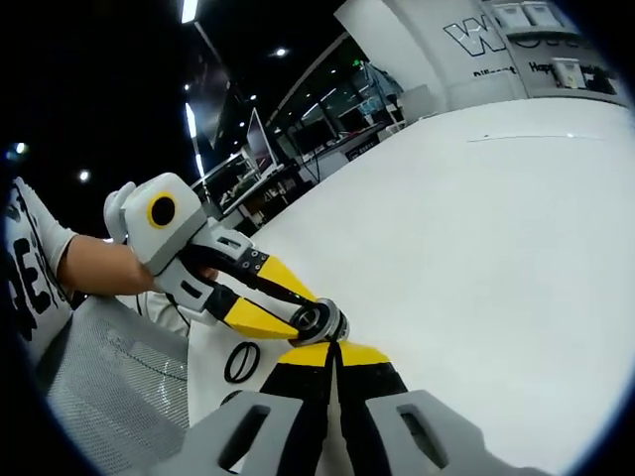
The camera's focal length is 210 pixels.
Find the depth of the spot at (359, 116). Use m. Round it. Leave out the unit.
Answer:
2.5
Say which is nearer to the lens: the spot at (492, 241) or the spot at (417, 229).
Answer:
spot at (492, 241)
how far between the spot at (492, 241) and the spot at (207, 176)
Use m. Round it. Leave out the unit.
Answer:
4.7
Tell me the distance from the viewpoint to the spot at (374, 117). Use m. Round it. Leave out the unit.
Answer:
2.1
